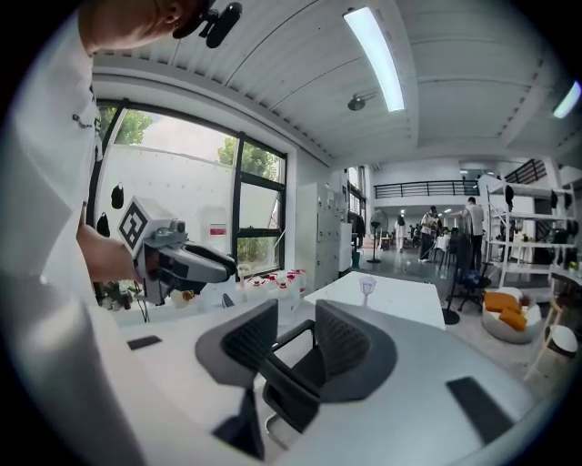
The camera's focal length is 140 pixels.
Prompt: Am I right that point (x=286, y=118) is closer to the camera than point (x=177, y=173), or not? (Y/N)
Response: N

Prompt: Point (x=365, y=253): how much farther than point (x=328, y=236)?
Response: Point (x=365, y=253) sits deeper in the scene than point (x=328, y=236), by 2.1 metres.

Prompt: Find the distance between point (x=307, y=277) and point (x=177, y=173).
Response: In the real scene, point (x=307, y=277) and point (x=177, y=173) are separated by 2.3 metres, point to point.

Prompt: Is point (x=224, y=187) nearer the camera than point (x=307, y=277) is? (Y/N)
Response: Y

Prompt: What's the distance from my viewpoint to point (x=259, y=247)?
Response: From the lens, point (x=259, y=247) is about 2.3 metres away.

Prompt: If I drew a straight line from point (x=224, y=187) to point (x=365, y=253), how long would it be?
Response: The distance separating point (x=224, y=187) and point (x=365, y=253) is roughly 4.5 metres.

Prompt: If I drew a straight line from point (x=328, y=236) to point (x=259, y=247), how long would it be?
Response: The segment joining point (x=328, y=236) and point (x=259, y=247) has a length of 1.2 metres.

